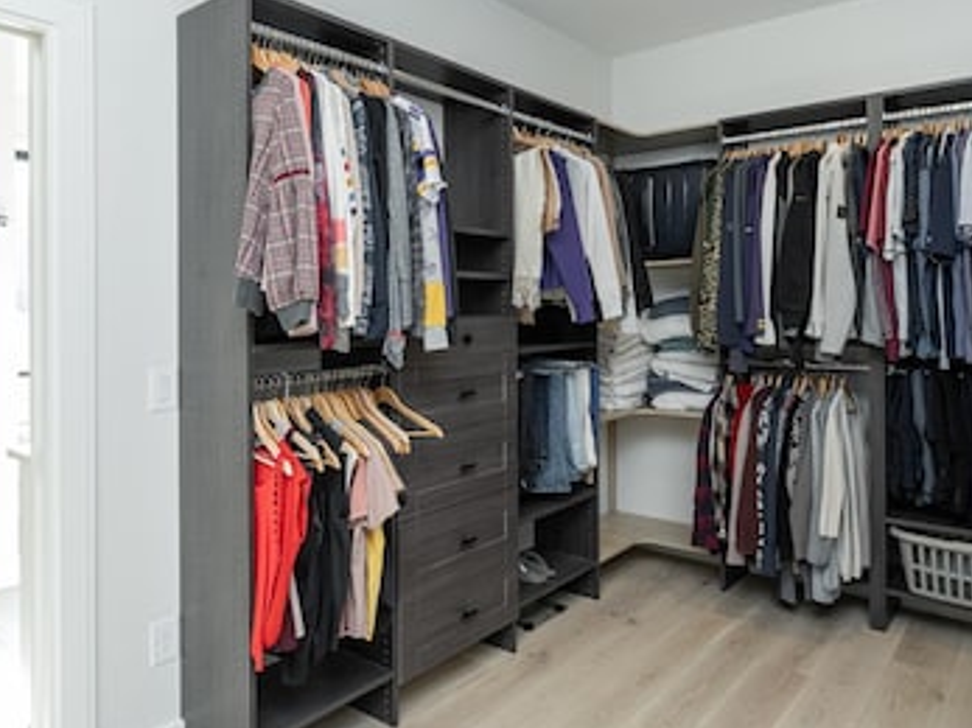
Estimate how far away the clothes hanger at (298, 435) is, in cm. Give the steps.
Opposite edges: (255, 404), (336, 466)
Actual span ≈ 27.9 cm
Span in the image = √((336 - 255)² + (466 - 404)²) = 102 px
Focal length ≈ 730 px
Depth = focal length × actual span / span in the image = 730 × 27.9 / 102 = 199.7 cm
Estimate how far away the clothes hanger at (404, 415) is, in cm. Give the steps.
Opposite edges: (375, 387), (441, 438)
Actual span ≈ 26.3 cm
Span in the image = √((441 - 375)² + (438 - 387)²) = 83 px
Depth = focal length × actual span / span in the image = 730 × 26.3 / 83 = 231.3 cm
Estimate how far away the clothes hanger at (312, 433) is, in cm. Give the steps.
Opposite edges: (294, 397), (332, 467)
Actual span ≈ 22.6 cm
Span in the image = √((332 - 294)² + (467 - 397)²) = 80 px
Depth = focal length × actual span / span in the image = 730 × 22.6 / 80 = 206.2 cm
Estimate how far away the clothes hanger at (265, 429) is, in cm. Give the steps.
Opposite edges: (273, 399), (273, 460)
Actual span ≈ 16.4 cm
Span in the image = 460 - 399 = 61 px
Depth = focal length × actual span / span in the image = 730 × 16.4 / 61 = 196.3 cm
